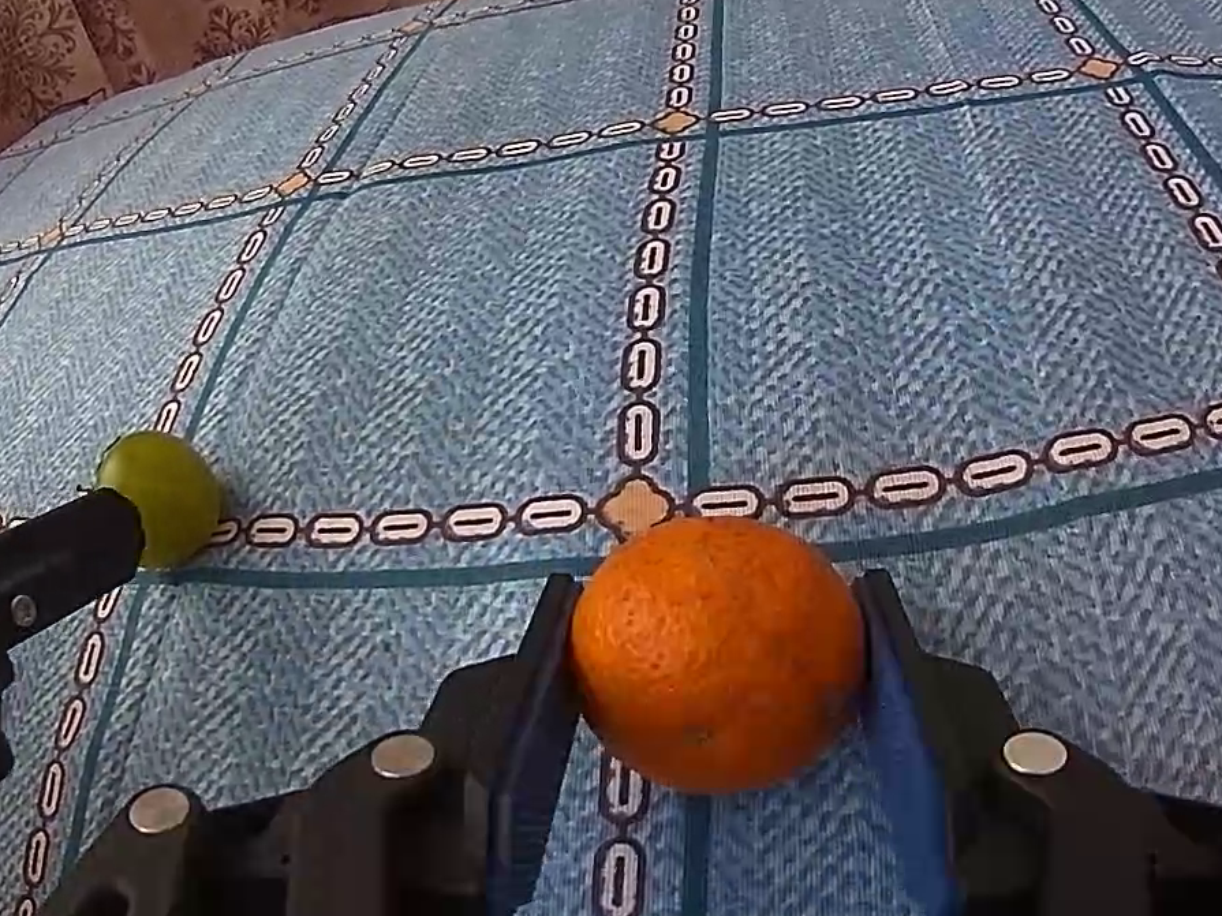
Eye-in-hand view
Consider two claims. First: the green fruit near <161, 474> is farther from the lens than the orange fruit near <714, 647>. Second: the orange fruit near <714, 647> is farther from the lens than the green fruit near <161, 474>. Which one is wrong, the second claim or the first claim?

the second claim

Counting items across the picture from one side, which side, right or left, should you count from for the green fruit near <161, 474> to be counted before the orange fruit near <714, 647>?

left

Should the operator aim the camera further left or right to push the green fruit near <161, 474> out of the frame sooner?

right

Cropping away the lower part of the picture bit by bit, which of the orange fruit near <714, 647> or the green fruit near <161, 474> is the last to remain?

the green fruit

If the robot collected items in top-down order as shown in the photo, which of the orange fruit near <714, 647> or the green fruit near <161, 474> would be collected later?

the orange fruit

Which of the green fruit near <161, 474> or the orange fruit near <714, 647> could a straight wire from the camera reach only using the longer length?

the green fruit

